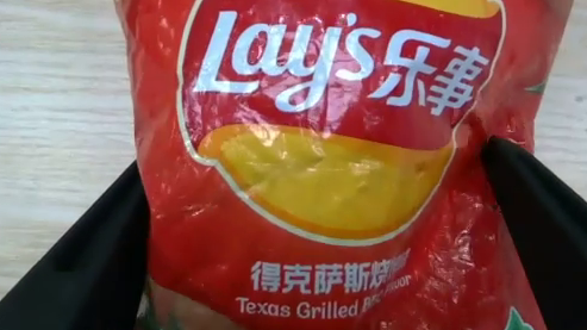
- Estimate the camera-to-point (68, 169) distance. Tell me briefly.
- I'd say 172 mm.
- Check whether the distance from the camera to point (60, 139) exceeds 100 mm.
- yes
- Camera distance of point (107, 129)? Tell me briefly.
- Close to 175 mm.
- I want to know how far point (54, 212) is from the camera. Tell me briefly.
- Somewhere near 169 mm.
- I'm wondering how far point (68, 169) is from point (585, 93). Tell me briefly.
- Roughly 229 mm.
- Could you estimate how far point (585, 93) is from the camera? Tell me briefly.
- 168 mm or so.
